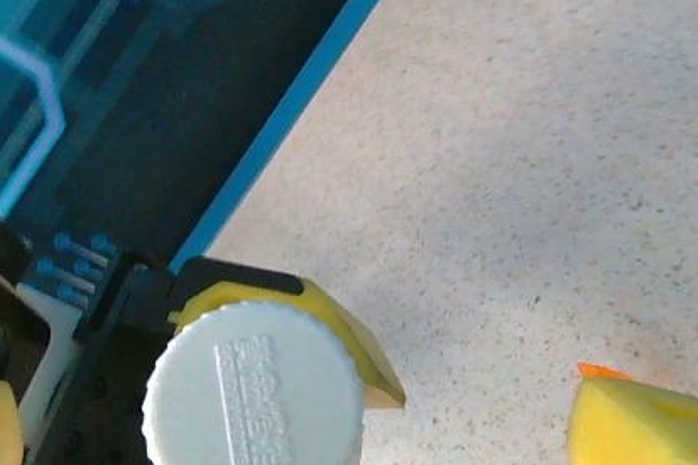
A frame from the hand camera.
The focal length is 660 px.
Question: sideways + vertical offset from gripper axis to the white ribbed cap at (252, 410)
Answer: Left 0.7 cm and down 2.1 cm

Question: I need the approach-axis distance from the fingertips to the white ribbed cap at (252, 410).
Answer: About 2.1 cm

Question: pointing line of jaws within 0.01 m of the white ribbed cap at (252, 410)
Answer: No

